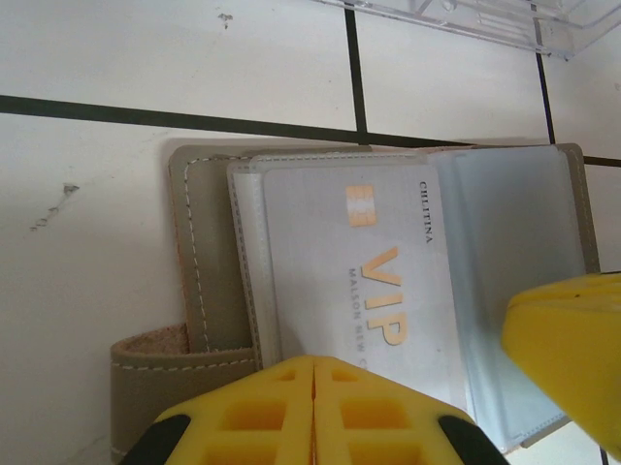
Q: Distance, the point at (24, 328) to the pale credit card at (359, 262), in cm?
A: 7.6 centimeters
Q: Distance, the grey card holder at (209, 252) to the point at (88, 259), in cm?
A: 2.6 centimeters
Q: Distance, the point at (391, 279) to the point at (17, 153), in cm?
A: 9.2 centimeters
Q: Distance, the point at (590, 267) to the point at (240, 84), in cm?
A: 14.6 centimeters
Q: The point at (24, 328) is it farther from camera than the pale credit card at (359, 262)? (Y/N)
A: N
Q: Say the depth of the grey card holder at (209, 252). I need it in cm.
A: Maybe 9.3 centimeters.
